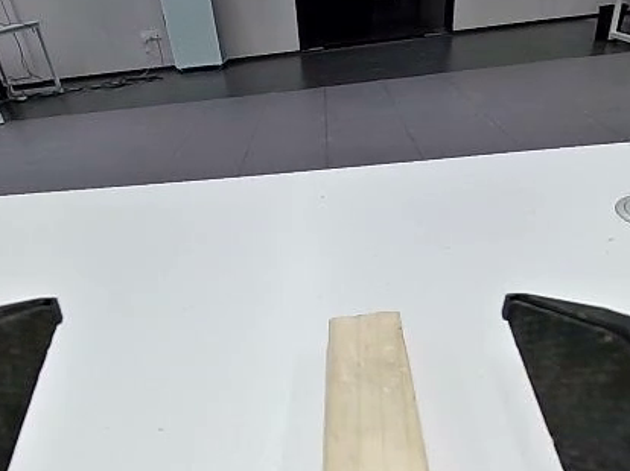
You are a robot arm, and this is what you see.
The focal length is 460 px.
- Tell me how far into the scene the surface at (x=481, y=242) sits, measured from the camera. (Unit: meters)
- 0.349 meters.
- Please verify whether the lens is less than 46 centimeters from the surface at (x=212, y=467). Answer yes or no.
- Yes.
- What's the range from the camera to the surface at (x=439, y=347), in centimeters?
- 24.6 centimeters.
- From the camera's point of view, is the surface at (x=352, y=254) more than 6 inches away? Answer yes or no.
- Yes.
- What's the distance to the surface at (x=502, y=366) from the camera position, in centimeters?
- 22.6 centimeters.
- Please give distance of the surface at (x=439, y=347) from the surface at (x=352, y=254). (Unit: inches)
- 4.9 inches.
